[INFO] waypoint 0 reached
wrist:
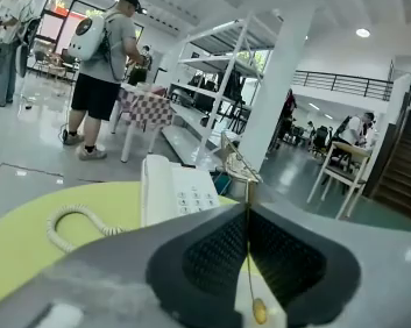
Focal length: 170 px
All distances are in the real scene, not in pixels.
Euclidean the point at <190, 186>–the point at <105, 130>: 263 cm
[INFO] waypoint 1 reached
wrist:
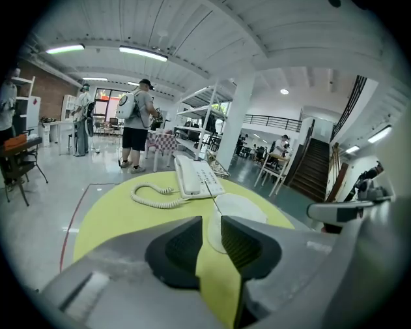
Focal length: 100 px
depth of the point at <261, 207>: 34 cm
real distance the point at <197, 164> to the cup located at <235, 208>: 27 cm
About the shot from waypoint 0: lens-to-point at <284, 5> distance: 146 cm
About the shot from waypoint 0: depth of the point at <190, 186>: 39 cm
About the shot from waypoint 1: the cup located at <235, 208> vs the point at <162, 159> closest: the cup located at <235, 208>
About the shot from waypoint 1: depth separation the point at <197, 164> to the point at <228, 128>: 135 cm
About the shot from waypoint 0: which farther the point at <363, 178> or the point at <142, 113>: the point at <363, 178>
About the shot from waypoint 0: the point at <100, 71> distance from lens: 134 cm
